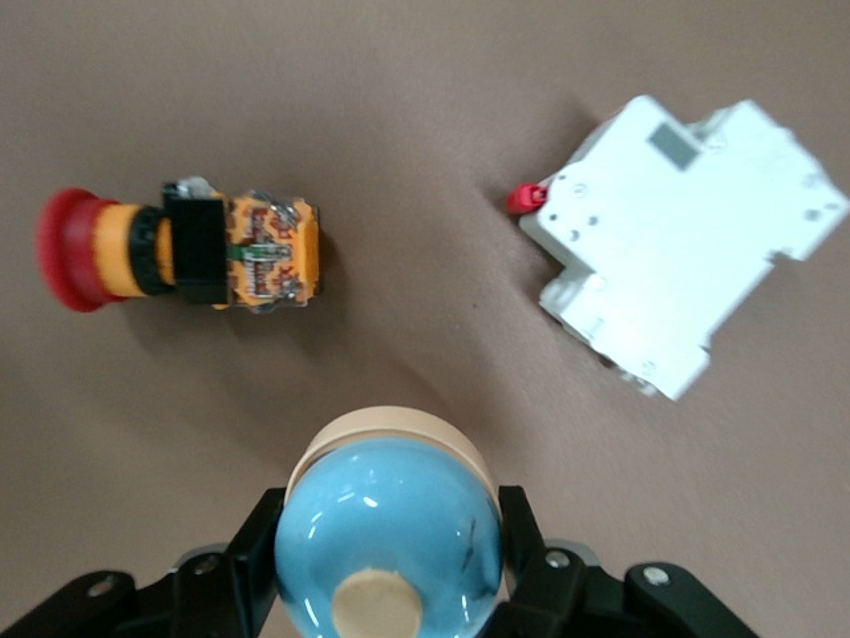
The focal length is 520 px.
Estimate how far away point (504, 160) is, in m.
0.174
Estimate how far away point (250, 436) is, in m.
0.190
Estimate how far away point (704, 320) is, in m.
0.146
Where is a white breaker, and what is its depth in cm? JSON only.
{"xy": [668, 215], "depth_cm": 14.2}
